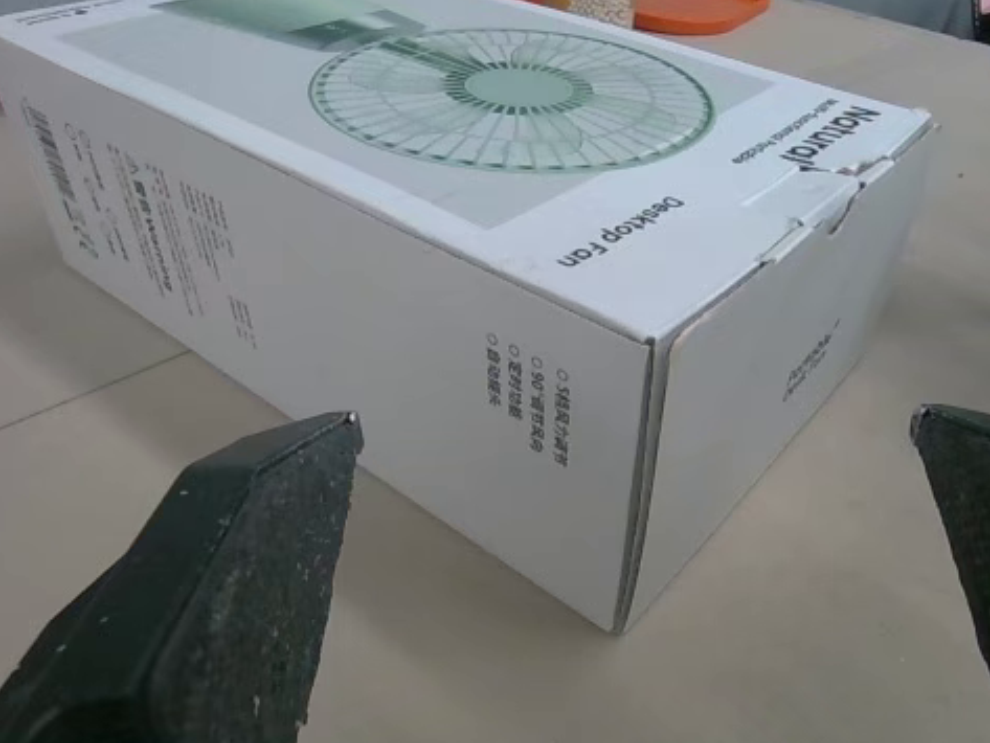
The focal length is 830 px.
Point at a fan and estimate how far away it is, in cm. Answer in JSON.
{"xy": [503, 101], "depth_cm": 21.5}
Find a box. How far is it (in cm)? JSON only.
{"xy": [582, 258], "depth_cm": 15.8}
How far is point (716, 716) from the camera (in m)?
0.170
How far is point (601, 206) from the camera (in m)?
0.176
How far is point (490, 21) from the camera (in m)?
0.275
